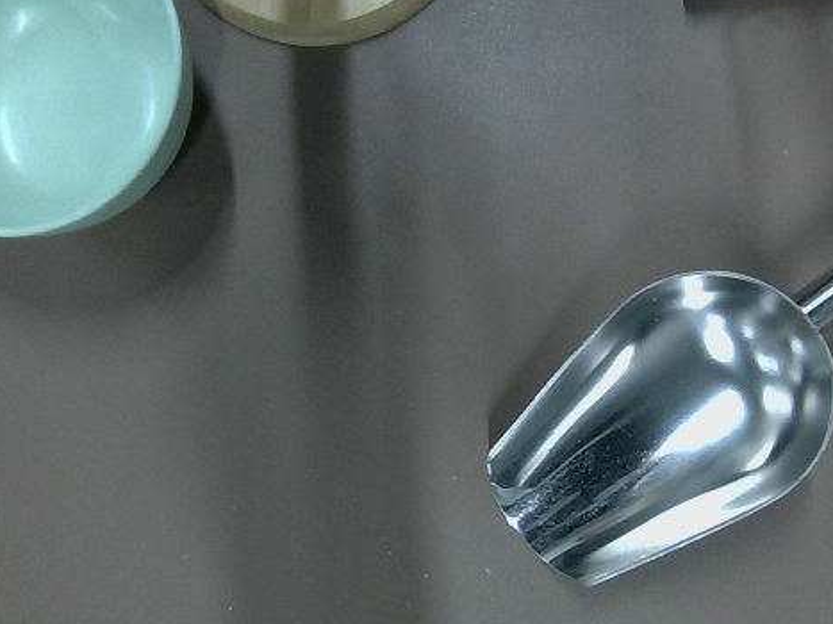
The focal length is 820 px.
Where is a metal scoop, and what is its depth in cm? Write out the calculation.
Location: (692, 409)
Edges: (728, 273), (820, 456)
Size in the image = √((820 - 728)² + (456 - 273)²) = 205 px
Real size ≈ 7.9 cm
Distance = focal length · real size / size in the image = 820 · 7.9 / 205 = 31.6 cm
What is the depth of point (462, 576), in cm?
36.1
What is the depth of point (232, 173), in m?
0.368
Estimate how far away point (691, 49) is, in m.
0.362
